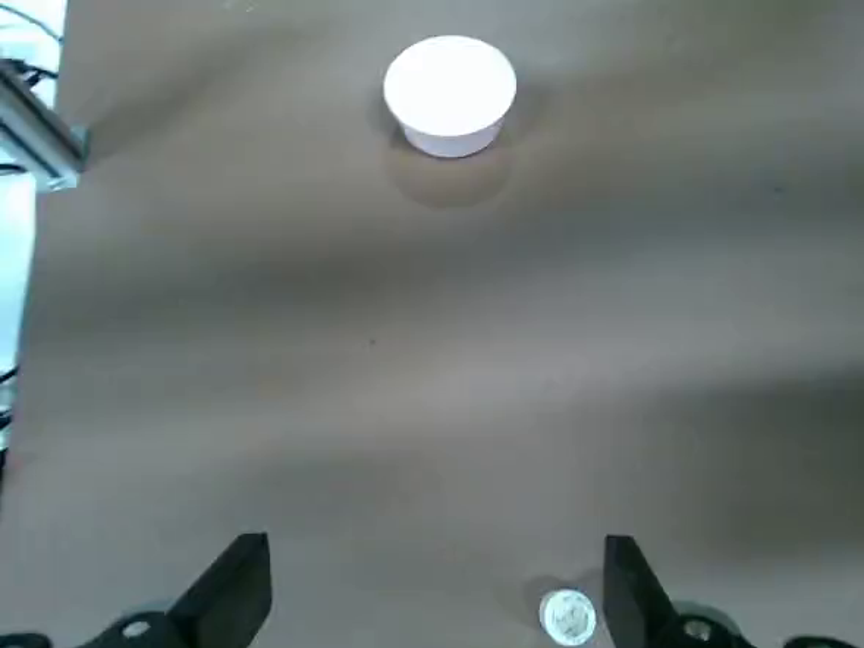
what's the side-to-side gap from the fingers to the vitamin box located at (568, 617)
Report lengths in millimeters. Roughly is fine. It's 68 mm to the right.
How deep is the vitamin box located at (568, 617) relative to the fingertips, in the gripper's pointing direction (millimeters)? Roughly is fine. Roughly 197 mm.
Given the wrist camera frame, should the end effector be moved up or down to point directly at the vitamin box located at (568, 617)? Shift down, then it points at the vitamin box located at (568, 617).
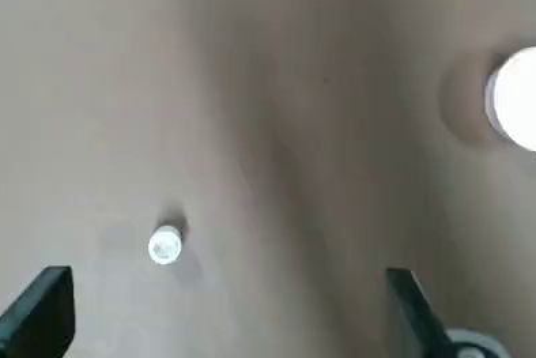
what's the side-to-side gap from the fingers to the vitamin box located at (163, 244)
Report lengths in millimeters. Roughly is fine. It's 99 mm to the left.
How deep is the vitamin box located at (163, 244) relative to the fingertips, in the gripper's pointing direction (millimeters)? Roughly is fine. Roughly 376 mm.
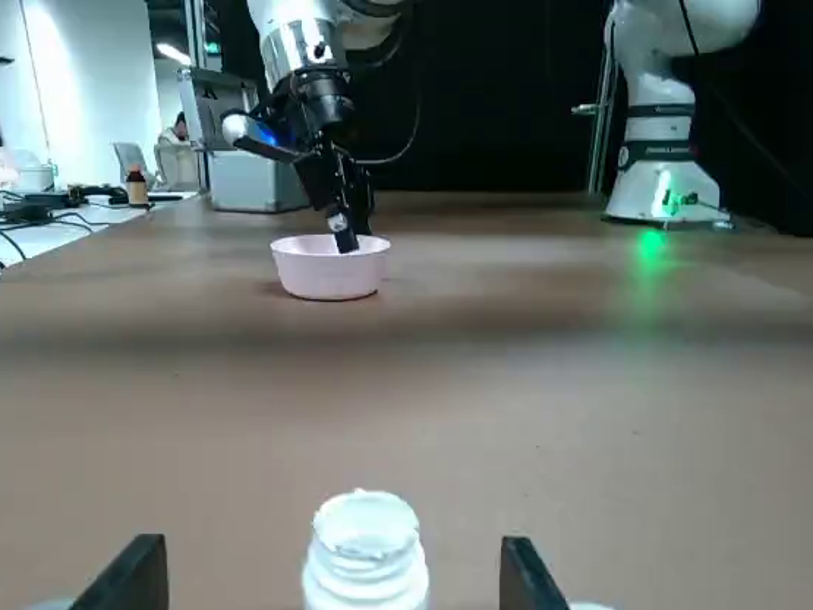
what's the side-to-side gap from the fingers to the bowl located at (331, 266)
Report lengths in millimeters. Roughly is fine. It's 32 mm to the left.
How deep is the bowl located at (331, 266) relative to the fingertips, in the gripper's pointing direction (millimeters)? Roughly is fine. Roughly 382 mm.
